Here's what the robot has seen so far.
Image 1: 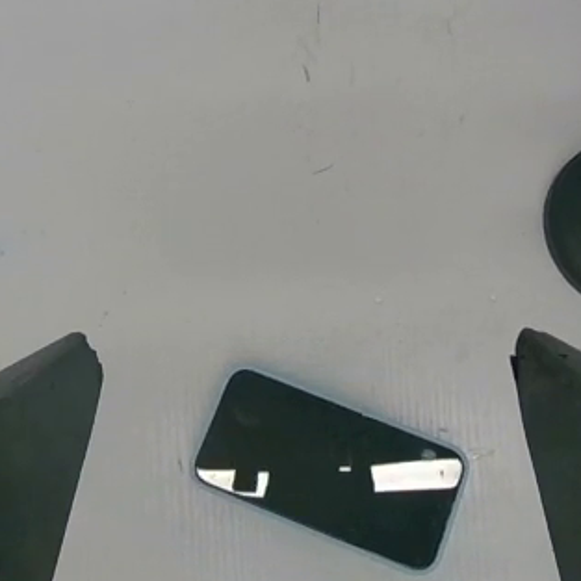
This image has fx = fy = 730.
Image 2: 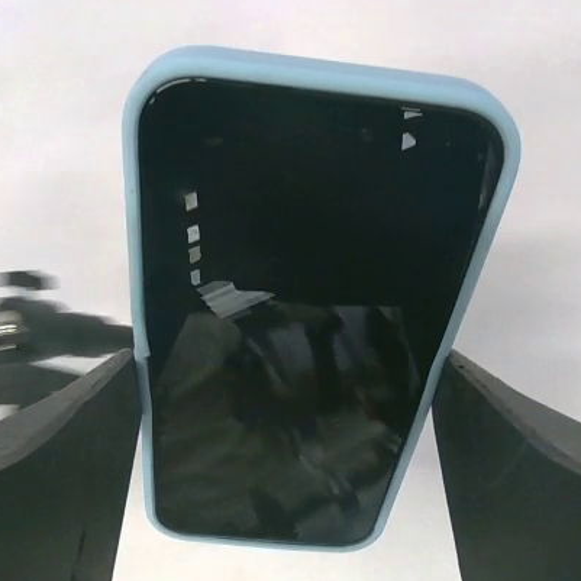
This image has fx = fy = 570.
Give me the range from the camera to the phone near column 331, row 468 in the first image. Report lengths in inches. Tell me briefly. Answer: Roughly 16.2 inches from the viewpoint.
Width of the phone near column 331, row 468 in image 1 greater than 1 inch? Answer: yes
